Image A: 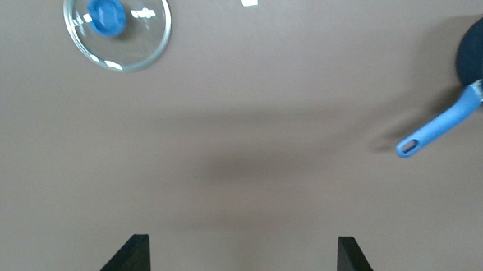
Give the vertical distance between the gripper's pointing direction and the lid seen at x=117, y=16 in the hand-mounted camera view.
The lid seen at x=117, y=16 is 19.4 centimeters up.
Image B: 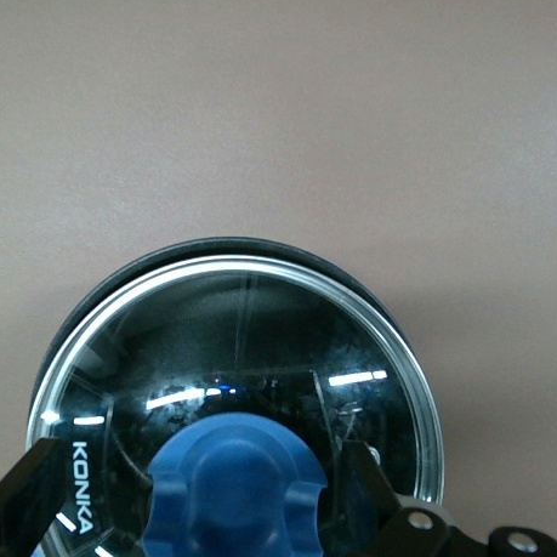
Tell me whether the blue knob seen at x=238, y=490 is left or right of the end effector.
That's right.
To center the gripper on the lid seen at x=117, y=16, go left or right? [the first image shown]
I'd say left.
